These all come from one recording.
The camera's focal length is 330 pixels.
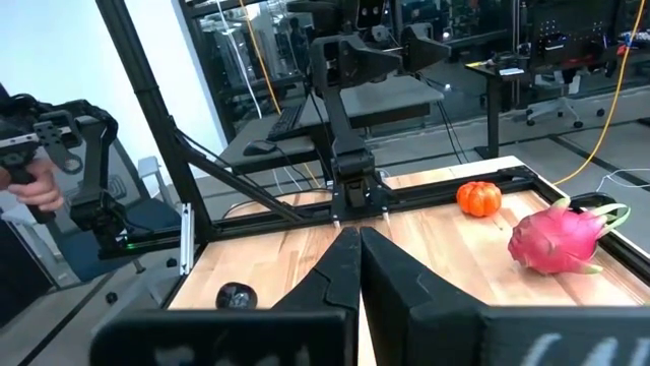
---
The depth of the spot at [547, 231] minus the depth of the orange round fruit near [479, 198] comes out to -0.17 metres.
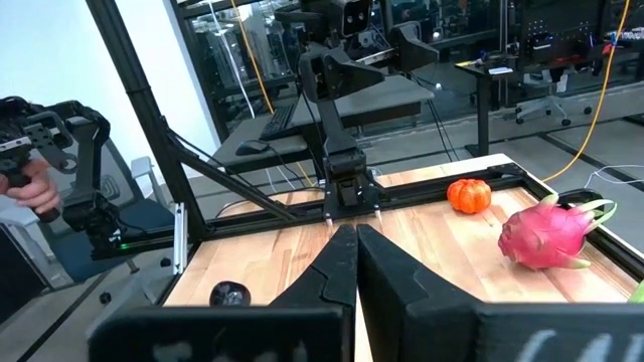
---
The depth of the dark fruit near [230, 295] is 0.49 metres.
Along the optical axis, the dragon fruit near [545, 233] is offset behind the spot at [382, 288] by 0.37 metres.
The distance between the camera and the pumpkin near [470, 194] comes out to 0.62 metres.
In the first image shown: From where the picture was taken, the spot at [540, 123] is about 3.26 metres away.
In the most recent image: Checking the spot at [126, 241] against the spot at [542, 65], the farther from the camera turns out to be the spot at [542, 65].
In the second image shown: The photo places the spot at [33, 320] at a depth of 1.95 metres.
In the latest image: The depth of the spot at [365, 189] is 0.75 metres.
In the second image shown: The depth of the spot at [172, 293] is 0.60 metres.
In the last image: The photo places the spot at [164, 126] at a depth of 0.65 metres.
